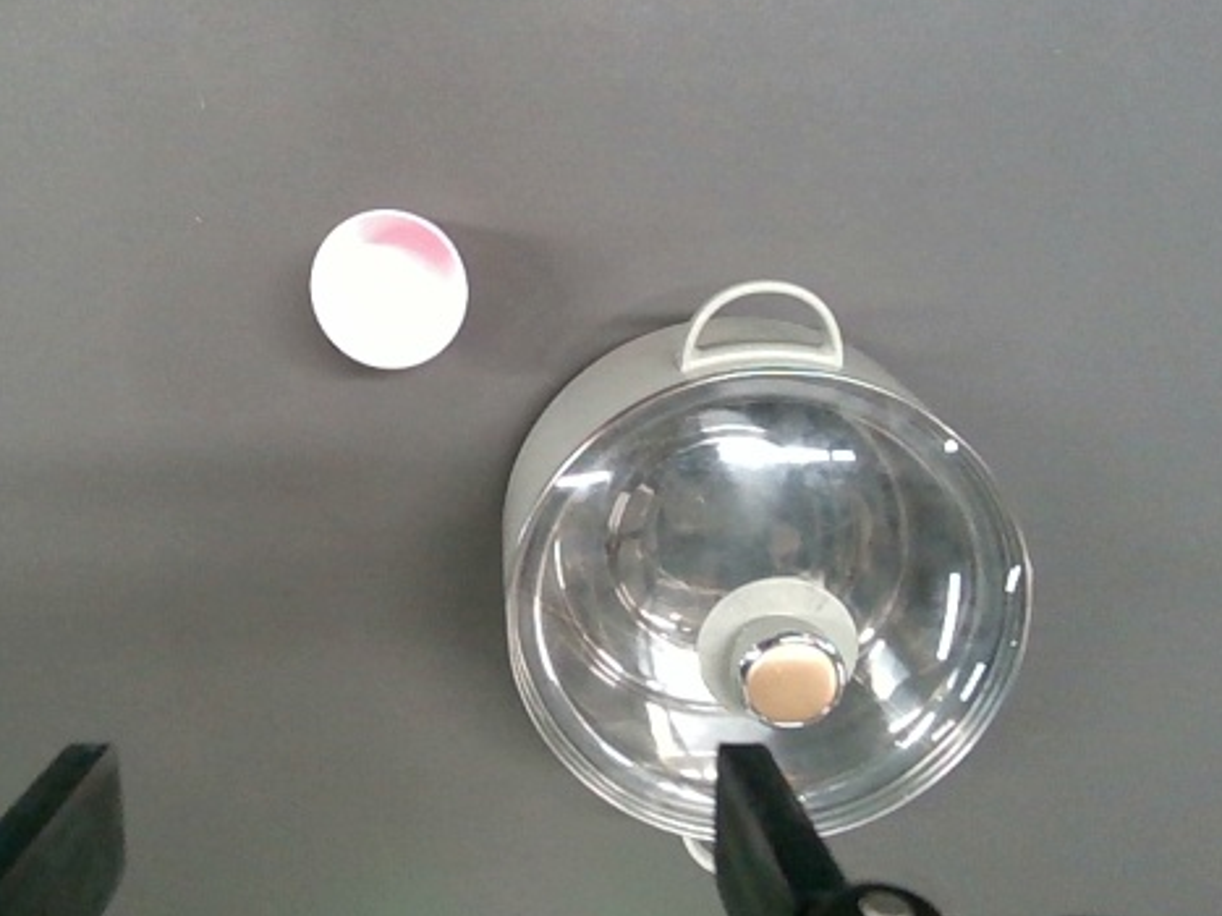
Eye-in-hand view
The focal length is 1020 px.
Q: Would the small pale-pink plastic tumbler at (385, 286) go between two walls 6.3 centimetres apart?
A: No
Q: Depth of the small pale-pink plastic tumbler at (385, 286) from the viewer, in cm?
A: 55.1 centimetres
